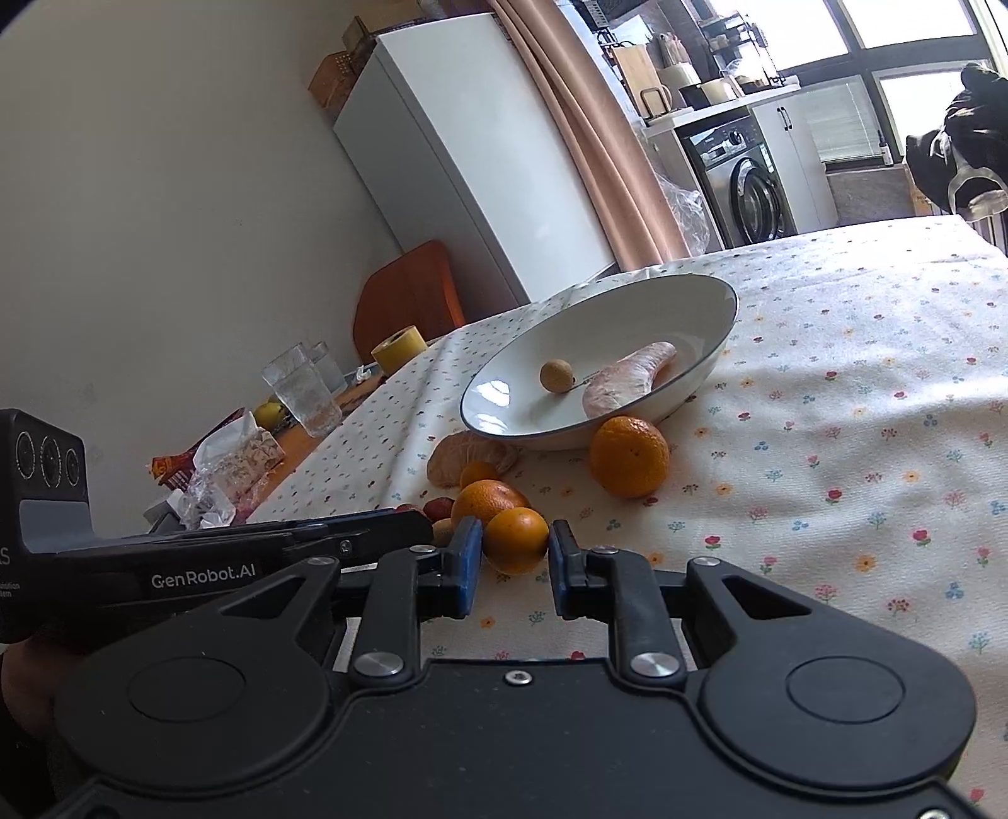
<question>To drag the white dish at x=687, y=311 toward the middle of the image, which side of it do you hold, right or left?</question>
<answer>left</answer>
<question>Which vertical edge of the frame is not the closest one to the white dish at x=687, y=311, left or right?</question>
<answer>left</answer>
